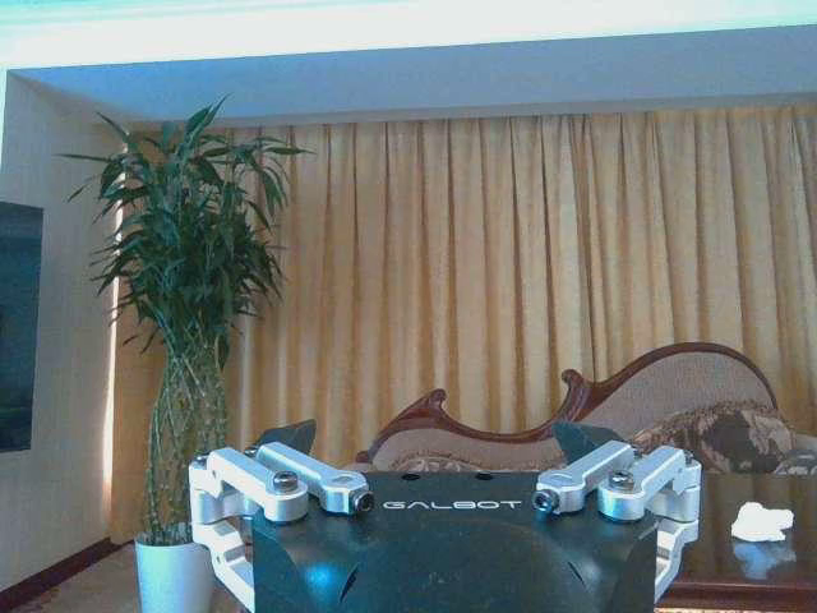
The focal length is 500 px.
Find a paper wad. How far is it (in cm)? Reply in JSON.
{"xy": [762, 520], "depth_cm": 57.4}
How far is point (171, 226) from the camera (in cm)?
197.8
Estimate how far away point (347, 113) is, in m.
2.677
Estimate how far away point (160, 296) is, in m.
2.003
